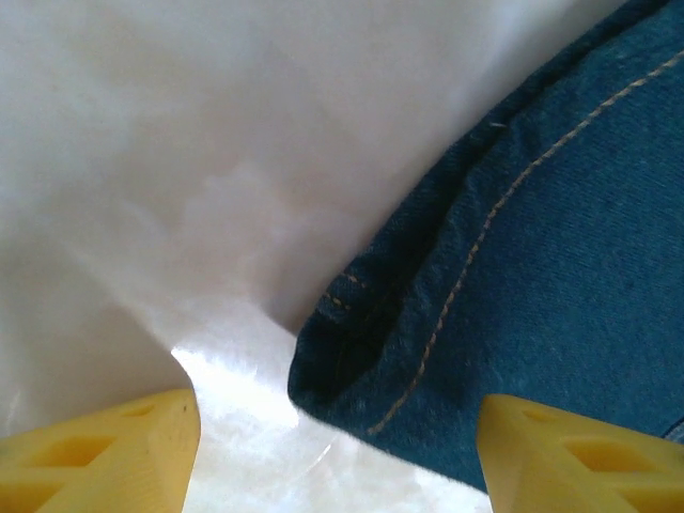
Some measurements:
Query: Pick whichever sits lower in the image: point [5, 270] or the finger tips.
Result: The finger tips
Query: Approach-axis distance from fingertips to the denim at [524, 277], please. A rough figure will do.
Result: Around 3 centimeters
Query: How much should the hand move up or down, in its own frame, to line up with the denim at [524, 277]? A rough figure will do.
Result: 2 centimeters up
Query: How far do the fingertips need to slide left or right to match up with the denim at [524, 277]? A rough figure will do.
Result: 5 centimeters to the right
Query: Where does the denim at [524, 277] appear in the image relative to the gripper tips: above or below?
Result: Above
